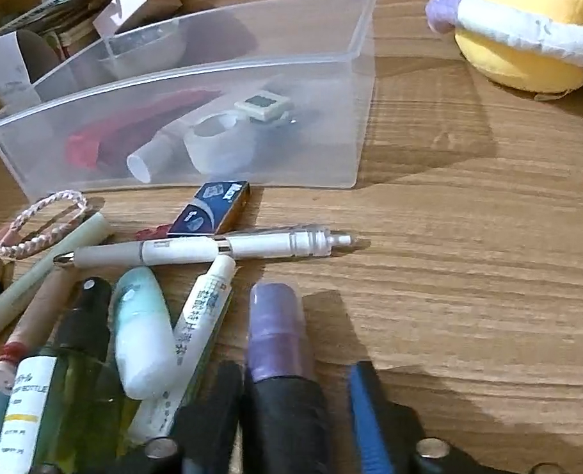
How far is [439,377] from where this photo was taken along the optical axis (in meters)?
0.120

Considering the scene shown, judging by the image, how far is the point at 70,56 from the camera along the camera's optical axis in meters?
0.349

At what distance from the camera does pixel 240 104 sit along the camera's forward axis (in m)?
0.176

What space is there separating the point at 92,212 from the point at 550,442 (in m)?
0.268

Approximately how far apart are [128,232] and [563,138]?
277 millimetres

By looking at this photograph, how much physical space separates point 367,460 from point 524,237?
127 mm

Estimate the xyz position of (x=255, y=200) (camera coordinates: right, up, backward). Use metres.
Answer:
(-0.019, 0.019, -0.207)

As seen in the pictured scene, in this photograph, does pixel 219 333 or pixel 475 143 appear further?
pixel 475 143

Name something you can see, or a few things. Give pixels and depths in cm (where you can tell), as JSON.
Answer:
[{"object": "white pen", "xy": [204, 251], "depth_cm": 16.6}, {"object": "clear plastic bin", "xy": [299, 38]}, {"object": "purple-capped black bottle", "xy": [287, 416], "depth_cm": 9.4}, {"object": "green bottle", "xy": [56, 396], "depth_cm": 9.7}]

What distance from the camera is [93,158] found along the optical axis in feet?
0.739

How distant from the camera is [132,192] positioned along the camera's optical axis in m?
0.239

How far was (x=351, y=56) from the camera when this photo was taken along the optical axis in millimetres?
147

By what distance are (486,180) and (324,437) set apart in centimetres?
15.8

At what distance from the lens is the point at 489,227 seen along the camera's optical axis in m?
0.166

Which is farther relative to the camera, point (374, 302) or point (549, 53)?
point (549, 53)

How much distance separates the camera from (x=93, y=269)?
0.603 ft

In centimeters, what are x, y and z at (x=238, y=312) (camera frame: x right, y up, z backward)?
(-2.1, -3.0, -15.6)

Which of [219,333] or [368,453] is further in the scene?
[219,333]
